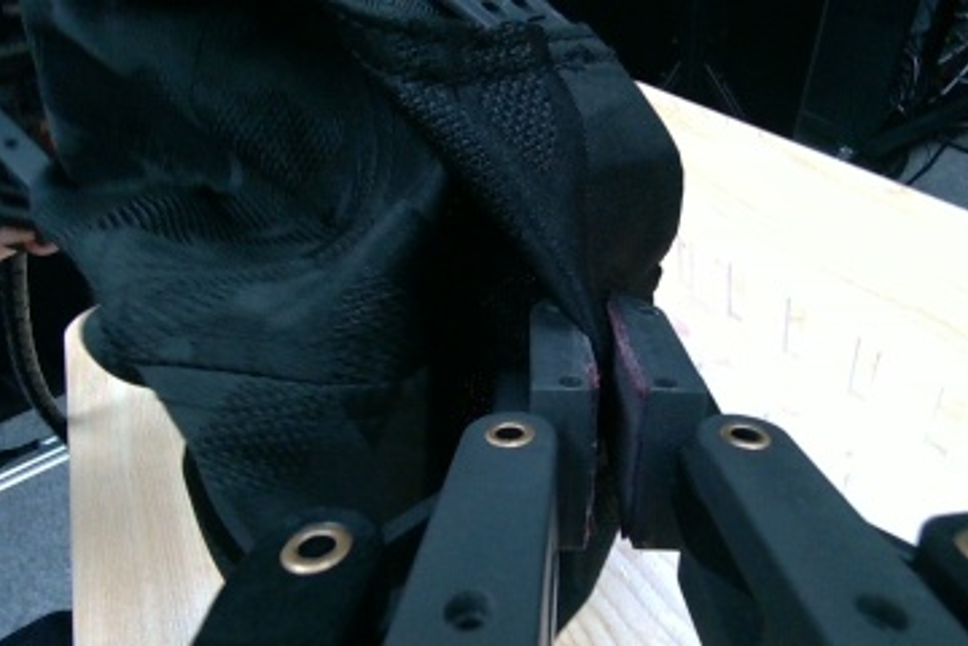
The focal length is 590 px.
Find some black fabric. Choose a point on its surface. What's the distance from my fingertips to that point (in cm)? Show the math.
Where the fingertips would meet: pixel (591, 356), depth ≈ 11.2 cm
Black fabric: pixel (361, 170), depth ≈ 10.5 cm
Forward = object depth - fingertip depth = 10.5 - 11.2 = -0.7 cm
Right of the fingertips ≈ -4.2 cm
Down from the fingertips ≈ -3.4 cm
Total distance = √(forward² + right² + down²) = √((-0.7)² + (-4.2)² + (-3.4)²) = 5.4 cm
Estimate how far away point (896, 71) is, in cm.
111.4
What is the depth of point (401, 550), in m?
0.062
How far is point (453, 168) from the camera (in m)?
0.090
